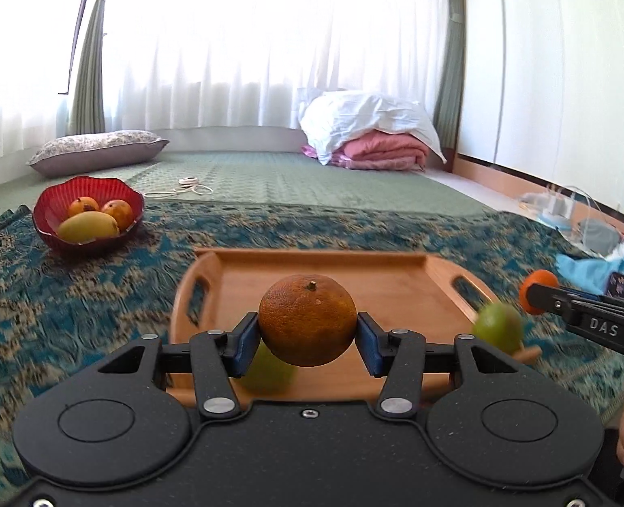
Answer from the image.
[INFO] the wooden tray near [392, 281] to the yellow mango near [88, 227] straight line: 47 cm
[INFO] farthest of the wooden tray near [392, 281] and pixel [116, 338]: The wooden tray near [392, 281]
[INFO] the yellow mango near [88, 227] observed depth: 38 cm
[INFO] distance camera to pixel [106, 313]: 28 cm
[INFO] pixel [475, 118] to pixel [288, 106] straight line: 111 cm
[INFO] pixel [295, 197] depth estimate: 82 cm
